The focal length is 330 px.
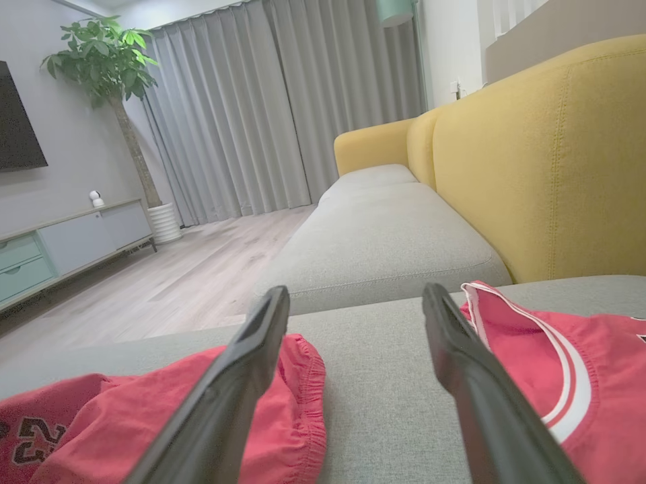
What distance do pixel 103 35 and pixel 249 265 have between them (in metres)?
2.529

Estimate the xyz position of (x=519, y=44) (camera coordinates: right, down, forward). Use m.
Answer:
(0.734, -0.740, 1.216)

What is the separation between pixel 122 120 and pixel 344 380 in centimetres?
381.8

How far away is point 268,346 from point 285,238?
2526 mm

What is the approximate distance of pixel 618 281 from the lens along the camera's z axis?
1.330 feet

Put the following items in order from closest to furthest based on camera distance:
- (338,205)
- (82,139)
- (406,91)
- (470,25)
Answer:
(338,205)
(470,25)
(82,139)
(406,91)

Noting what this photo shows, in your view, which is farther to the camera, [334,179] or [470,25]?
[334,179]

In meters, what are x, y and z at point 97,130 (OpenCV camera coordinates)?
(-2.037, -1.009, 3.214)

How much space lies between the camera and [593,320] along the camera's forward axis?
24.3 centimetres

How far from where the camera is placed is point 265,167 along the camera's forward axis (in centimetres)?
396.4

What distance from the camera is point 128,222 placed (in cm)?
290.2

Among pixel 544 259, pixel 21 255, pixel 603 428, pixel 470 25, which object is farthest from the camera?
pixel 21 255

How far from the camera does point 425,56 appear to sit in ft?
10.363

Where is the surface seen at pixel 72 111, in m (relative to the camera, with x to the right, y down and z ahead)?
(-2.102, -1.096, 2.989)

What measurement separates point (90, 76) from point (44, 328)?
2255mm

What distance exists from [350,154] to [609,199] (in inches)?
100.46

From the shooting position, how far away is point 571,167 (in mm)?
485

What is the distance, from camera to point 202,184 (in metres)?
4.133

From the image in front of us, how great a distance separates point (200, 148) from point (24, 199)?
6.102 feet

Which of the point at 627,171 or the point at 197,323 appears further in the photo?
the point at 197,323

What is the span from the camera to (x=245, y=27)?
3.578m

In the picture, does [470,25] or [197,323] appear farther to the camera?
[470,25]

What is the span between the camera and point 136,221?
3.013 meters
